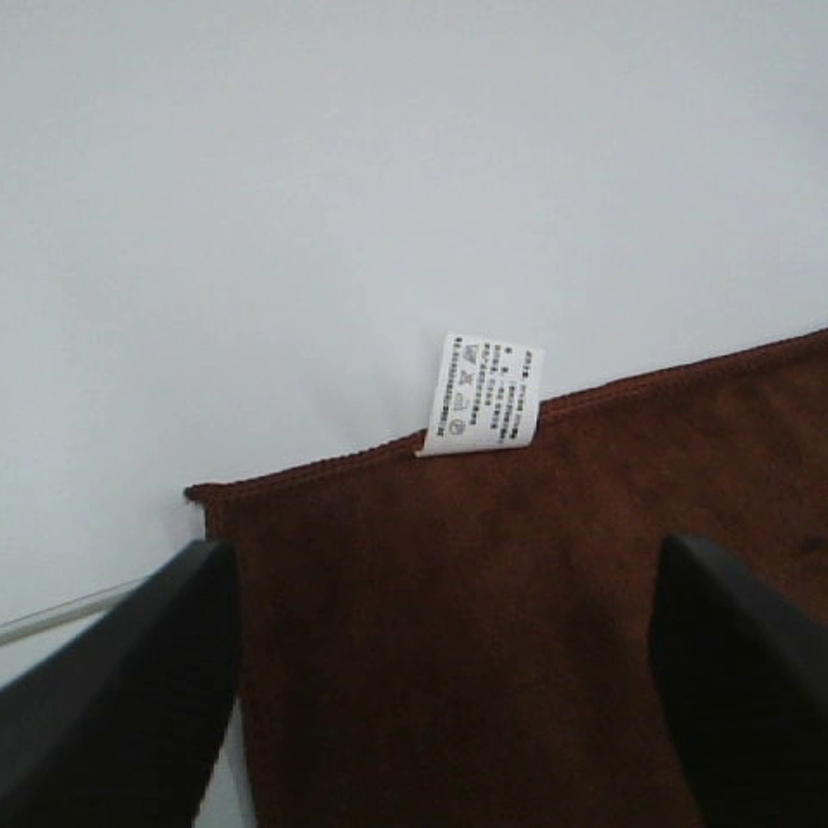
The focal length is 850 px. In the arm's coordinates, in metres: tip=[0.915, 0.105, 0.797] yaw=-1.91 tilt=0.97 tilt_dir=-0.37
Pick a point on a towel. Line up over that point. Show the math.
Towel: at (587, 571)
Where the gripper would land: (418, 716)
Gap right in the picture ≈ 0.038 m
Gap up in the picture ≈ 0.033 m
Picture right, in the arm's axes = (cos(yaw), sin(yaw)) = (cos(-1.91), sin(-1.91)) = (-0.333, -0.943)
Picture up, in the arm's axes = (-sin(yaw), cos(yaw)) = (0.943, -0.333)
Move = gap right × picture right + gap up × picture up = 0.038 × (-0.333, -0.943) + 0.033 × (0.943, -0.333) = (0.018, -0.047) m
Goal = tip + move = (0.915, 0.105) + (0.018, -0.047) = (0.933, 0.058) m
Length of the move = √(0.018² + (-0.047)²) = 0.050 m
Lined up to begin with (within 0.02 m)? 0.050 ≥ 0.02, so no
